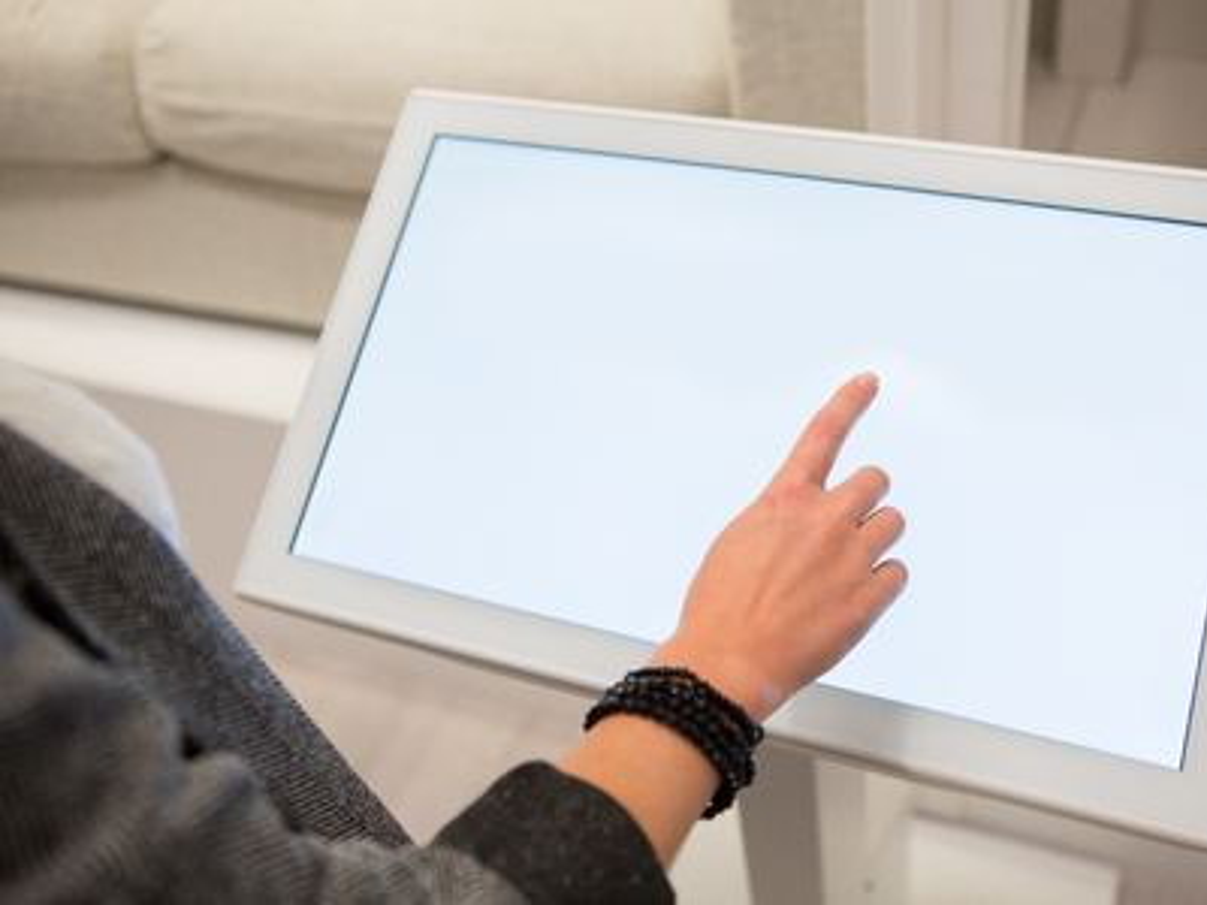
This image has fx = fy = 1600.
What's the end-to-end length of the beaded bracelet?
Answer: about 6.8 centimetres
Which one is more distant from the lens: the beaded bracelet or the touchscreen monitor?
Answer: the touchscreen monitor
